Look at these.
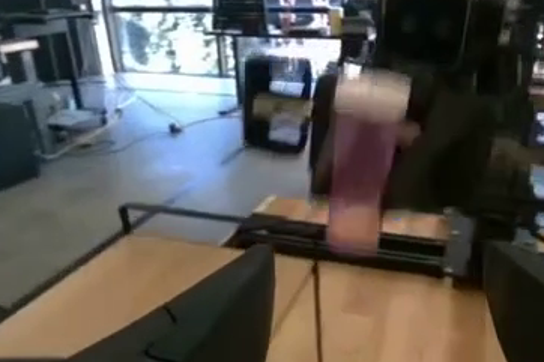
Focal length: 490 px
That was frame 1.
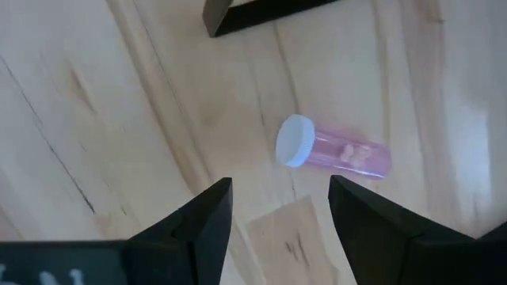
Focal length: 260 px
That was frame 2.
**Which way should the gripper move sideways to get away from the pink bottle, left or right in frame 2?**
left

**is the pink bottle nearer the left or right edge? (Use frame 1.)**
right

